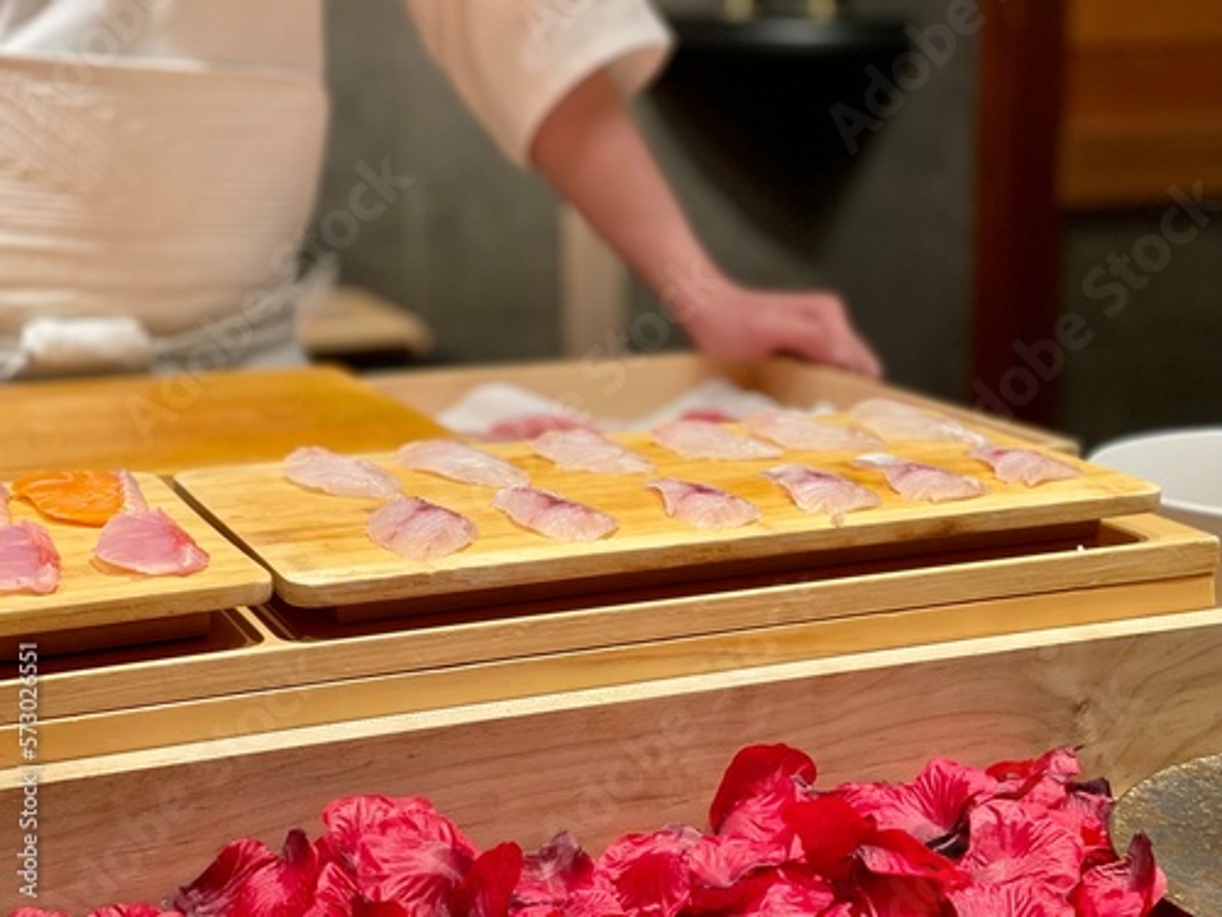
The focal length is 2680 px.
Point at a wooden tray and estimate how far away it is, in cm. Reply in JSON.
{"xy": [646, 536], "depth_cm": 129.1}
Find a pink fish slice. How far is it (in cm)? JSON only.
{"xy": [910, 424], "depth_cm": 151.9}
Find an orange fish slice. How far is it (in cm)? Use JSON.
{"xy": [72, 495], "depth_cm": 132.8}
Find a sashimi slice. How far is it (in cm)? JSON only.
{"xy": [807, 431], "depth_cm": 149.6}
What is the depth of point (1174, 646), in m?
1.357
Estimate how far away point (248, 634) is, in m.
1.251
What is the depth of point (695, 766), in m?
1.285
